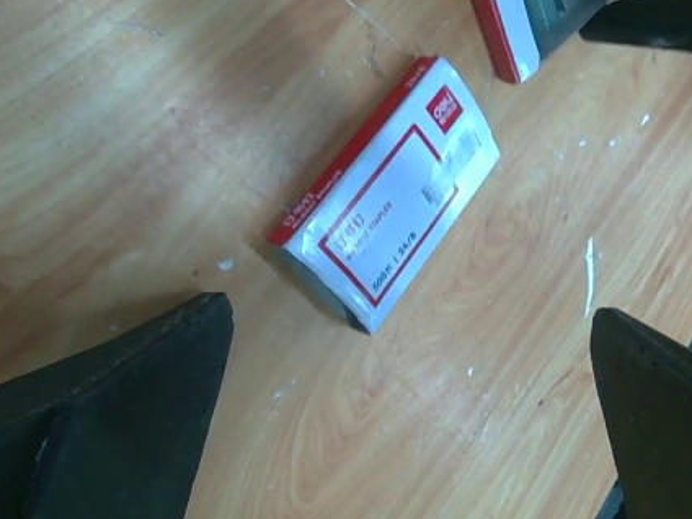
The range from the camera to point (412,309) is 0.20 m.
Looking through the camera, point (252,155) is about 0.15 m away.
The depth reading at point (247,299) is 0.16 m.
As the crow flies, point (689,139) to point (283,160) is 0.22 m.
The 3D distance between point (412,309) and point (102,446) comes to 0.11 m.
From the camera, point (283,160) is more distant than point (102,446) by 0.06 m.
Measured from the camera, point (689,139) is 0.28 m away.
